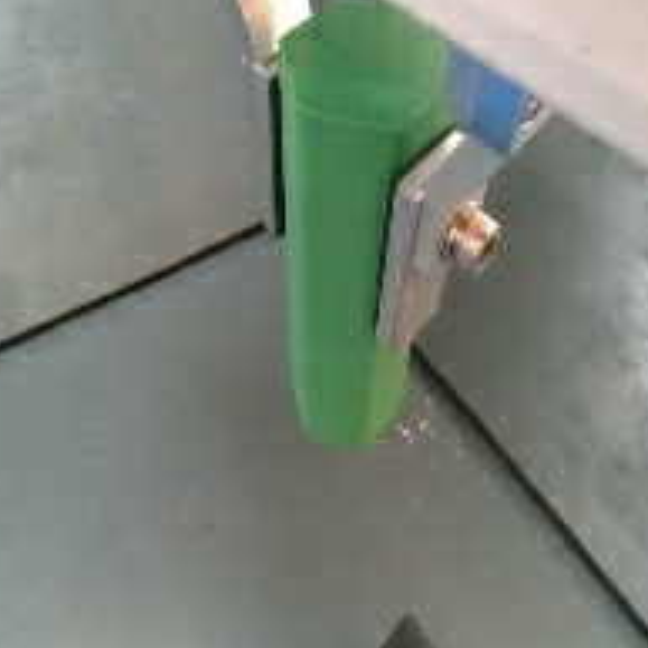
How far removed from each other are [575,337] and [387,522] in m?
0.14

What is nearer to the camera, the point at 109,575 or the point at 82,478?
the point at 109,575

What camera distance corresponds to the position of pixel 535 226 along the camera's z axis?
0.35 metres

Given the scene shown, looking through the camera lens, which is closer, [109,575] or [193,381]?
[109,575]

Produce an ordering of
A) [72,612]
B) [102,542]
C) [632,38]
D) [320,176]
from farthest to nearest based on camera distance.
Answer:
[102,542] > [72,612] > [320,176] > [632,38]

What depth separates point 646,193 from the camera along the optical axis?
319mm

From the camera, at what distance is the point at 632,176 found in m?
0.32

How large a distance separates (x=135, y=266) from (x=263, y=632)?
0.690 ft

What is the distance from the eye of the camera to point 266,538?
28.6cm

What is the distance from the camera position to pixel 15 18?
32.5cm

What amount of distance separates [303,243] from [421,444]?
21.9 cm

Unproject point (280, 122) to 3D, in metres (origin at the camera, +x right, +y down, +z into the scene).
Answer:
(-0.011, -0.038, 0.136)

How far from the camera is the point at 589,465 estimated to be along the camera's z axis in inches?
12.01

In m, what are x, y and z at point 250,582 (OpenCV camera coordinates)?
(-0.039, 0.103, 0.271)

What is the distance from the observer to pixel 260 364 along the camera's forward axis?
1.156 feet

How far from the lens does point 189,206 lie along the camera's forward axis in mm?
389

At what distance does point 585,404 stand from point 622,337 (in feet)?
0.12

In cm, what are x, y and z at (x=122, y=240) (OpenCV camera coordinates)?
(-13.9, -4.3, 36.3)

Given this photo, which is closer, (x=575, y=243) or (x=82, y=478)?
(x=82, y=478)

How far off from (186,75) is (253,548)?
0.26 metres

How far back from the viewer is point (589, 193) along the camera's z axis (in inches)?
13.20

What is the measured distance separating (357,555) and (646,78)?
0.836 feet

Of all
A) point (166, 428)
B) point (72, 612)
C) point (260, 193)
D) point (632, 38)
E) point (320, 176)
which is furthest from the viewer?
point (260, 193)
